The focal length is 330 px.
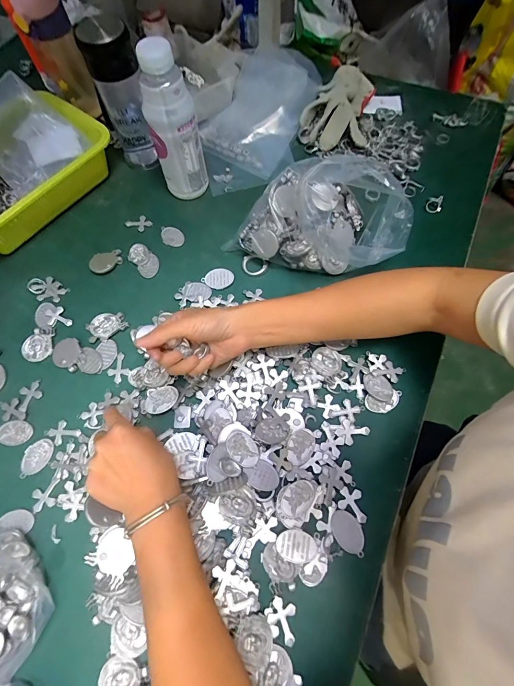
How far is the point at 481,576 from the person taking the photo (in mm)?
205

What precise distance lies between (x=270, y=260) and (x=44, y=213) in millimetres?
365

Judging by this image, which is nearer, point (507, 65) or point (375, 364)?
point (375, 364)

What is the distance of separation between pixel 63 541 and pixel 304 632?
265mm

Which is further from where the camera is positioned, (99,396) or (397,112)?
(397,112)

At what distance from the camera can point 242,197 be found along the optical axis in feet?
1.806

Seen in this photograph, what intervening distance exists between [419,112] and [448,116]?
1.99 inches

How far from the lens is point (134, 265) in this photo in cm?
49.7

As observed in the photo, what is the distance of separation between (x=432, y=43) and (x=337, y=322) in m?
1.526

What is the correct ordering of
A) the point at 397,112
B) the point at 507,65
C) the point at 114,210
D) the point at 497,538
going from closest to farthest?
the point at 497,538
the point at 114,210
the point at 397,112
the point at 507,65

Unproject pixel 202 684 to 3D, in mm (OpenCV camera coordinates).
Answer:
(-37, 230, 225)

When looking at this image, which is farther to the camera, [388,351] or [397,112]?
[397,112]

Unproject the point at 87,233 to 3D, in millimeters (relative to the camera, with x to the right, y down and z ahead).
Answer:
(-264, -171, 522)

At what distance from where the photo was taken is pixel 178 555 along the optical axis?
0.276m

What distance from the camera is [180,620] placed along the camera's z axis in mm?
247

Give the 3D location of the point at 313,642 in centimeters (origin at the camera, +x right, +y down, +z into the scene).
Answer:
(5.4, 28.5, 31.8)

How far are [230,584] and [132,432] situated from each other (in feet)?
0.581

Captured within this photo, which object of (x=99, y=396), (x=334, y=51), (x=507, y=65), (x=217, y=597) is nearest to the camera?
(x=217, y=597)

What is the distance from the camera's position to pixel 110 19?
1.372 feet

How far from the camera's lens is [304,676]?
0.309 metres

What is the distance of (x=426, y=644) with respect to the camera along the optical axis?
22.1 cm

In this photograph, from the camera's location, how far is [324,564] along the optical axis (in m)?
0.341

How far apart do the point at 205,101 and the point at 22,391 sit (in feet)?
1.918
